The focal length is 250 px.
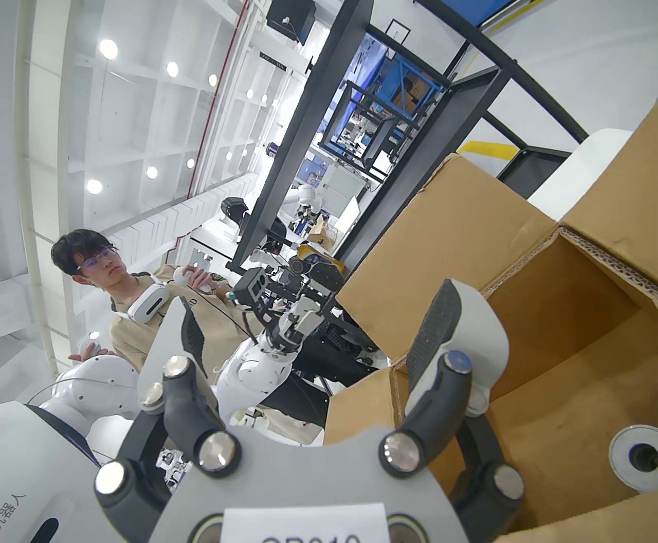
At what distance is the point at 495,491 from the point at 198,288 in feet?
3.333

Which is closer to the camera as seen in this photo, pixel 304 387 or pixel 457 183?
pixel 457 183

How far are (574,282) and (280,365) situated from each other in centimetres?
42.6

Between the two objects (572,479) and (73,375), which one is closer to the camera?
(572,479)

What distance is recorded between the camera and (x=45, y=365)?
3.485 meters

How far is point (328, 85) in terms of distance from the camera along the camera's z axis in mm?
606

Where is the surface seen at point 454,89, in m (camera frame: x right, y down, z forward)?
(0.387, -0.517, 0.650)

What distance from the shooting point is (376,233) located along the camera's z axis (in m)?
0.687

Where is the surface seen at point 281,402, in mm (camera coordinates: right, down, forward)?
(-122, 446, 857)

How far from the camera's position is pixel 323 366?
0.960 metres

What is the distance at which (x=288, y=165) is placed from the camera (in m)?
0.665

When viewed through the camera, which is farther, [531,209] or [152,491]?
[531,209]

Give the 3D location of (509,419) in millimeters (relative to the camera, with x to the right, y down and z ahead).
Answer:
(239, 180, 292)

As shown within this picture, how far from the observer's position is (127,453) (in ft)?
0.219

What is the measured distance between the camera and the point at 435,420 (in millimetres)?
64

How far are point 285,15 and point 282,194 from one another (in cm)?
277.5

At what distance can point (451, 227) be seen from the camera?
0.253 m

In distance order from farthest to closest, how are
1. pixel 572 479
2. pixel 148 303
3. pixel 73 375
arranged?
pixel 148 303 → pixel 73 375 → pixel 572 479

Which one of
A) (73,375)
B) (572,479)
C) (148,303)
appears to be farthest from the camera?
(148,303)

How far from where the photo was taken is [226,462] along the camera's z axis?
0.052 meters

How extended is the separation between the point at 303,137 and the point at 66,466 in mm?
798

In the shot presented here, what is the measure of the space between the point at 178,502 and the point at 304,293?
360 millimetres
